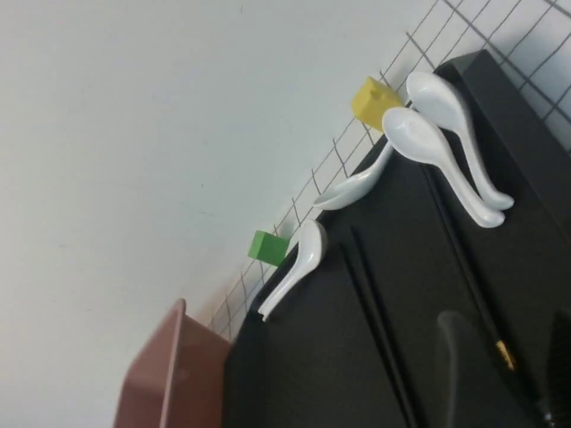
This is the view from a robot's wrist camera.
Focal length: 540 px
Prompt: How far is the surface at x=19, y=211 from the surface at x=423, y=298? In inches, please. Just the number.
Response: 20

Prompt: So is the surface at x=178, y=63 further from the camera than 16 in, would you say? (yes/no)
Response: yes

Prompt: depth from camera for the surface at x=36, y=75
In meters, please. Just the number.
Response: 0.57

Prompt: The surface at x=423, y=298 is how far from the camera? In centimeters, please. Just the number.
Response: 38

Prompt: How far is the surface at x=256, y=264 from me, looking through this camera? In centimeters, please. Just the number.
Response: 71

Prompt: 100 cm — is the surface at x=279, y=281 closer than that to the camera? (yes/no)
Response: yes

